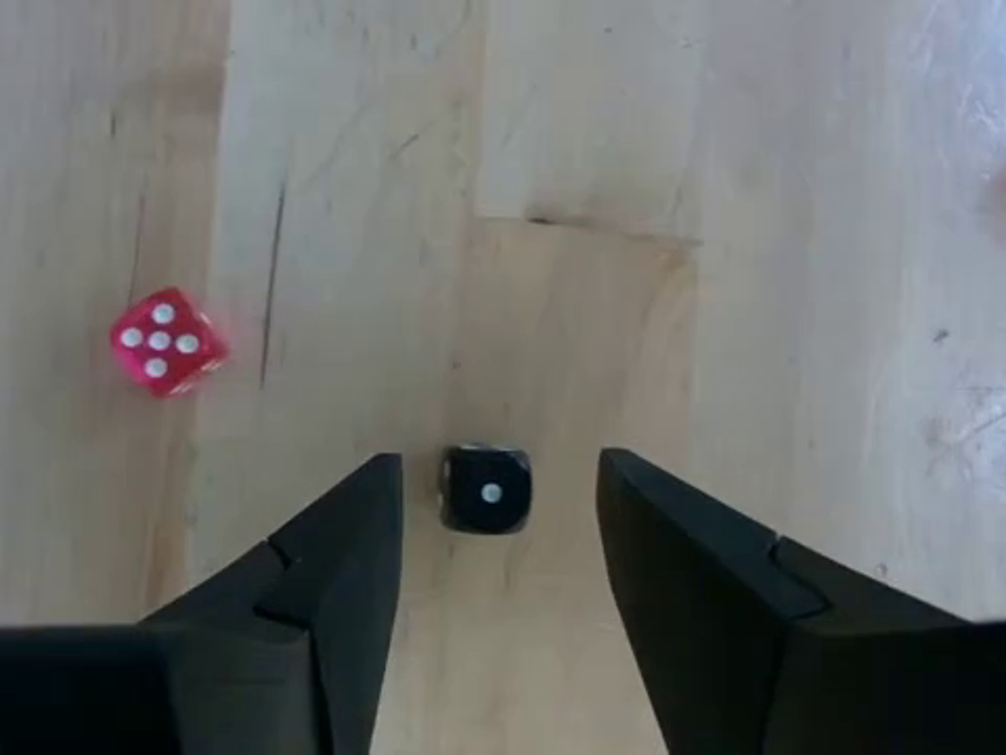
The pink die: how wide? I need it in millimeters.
14
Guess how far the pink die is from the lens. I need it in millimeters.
105
